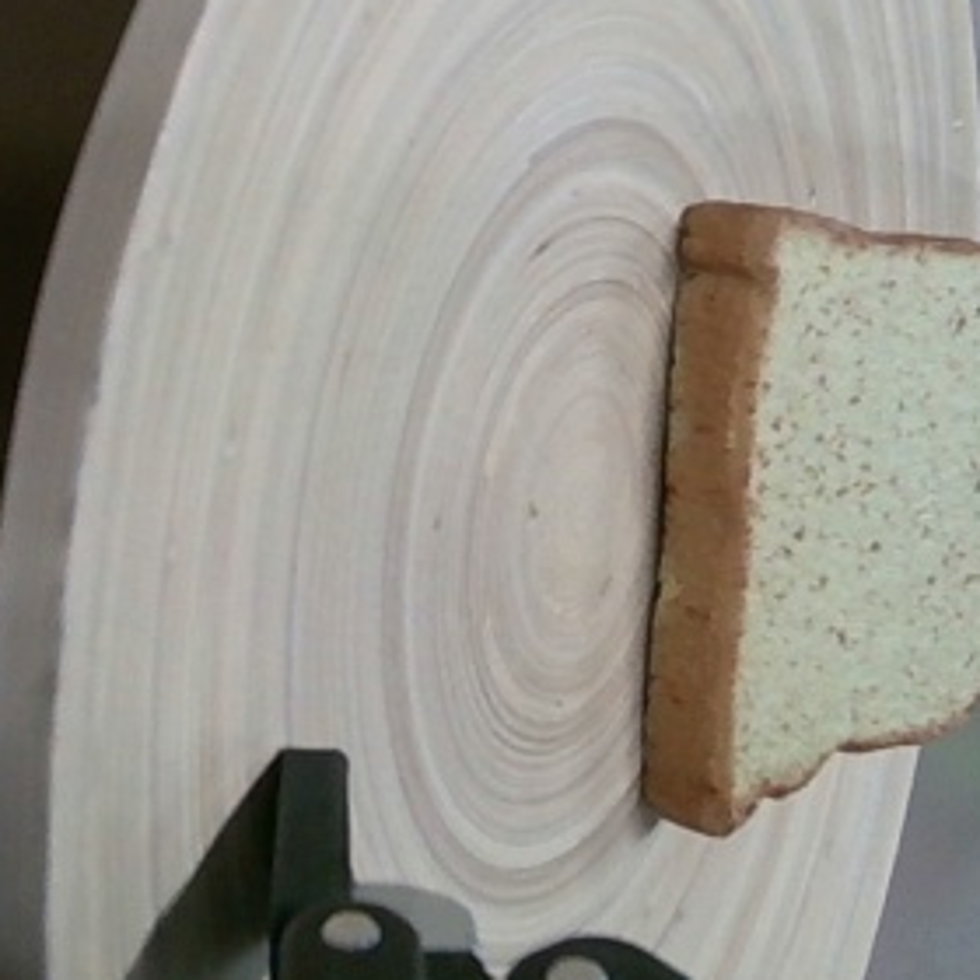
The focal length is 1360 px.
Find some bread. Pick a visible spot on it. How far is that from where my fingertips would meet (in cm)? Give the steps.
Where the fingertips would meet: pixel (224, 828), depth ~ 16.4 cm
Bread: pixel (876, 390), depth ~ 26.5 cm
Ahead = object depth - fingertip depth = 26.5 - 16.4 = 10.1 cm
Right of the fingertips ~ 12.1 cm
Down from the fingertips ~ -4.8 cm
Distance = sqrt(ahead**2 + right**2 + down**2) = sqrt(10.1**2 + 12.1**2 + (-4.8)**2) = 16.5 cm
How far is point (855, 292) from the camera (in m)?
0.256
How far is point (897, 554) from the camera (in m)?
0.277
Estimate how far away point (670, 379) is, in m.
0.246
